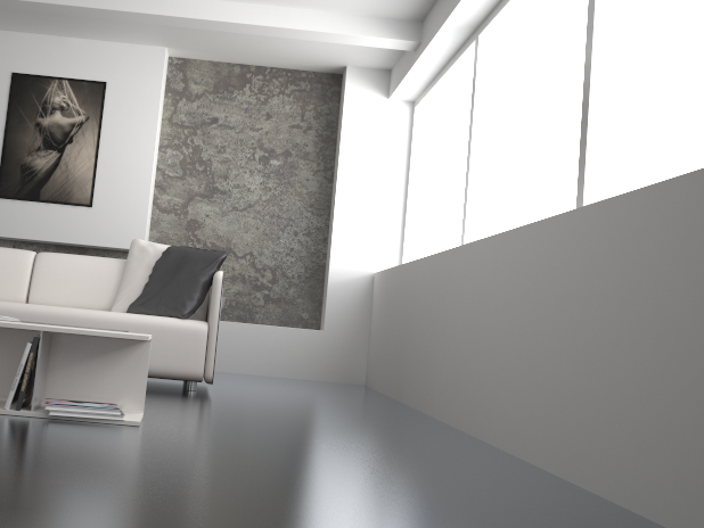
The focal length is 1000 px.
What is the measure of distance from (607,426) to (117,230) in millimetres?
5403

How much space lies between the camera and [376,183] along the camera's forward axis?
794cm

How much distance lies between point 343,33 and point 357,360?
2585mm

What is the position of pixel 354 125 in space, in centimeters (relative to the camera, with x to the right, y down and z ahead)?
(2, -110, 795)

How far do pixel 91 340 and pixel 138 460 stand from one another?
1154 millimetres

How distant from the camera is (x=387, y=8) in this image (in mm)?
6474

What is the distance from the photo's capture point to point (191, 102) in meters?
8.08

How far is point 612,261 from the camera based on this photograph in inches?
119

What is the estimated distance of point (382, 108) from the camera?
799cm

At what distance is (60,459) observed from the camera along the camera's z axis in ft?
8.46

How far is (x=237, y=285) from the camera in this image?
8040 millimetres

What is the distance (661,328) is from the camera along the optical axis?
266 cm

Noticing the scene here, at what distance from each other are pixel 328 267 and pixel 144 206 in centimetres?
152

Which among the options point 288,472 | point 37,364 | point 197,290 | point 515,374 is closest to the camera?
point 288,472

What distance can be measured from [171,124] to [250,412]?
4111mm

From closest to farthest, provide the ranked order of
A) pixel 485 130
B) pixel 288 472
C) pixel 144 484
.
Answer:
pixel 144 484, pixel 288 472, pixel 485 130

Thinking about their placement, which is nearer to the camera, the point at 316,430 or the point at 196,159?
the point at 316,430

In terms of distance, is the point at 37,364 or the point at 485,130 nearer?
the point at 37,364

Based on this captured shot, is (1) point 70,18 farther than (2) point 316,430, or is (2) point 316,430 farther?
(1) point 70,18

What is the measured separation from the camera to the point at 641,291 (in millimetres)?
2794

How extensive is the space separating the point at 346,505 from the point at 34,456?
837 mm

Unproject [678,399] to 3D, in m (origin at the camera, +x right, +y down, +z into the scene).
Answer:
(0.79, 0.33, 2.53)

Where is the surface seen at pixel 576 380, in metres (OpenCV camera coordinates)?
(0.70, 0.36, 3.23)
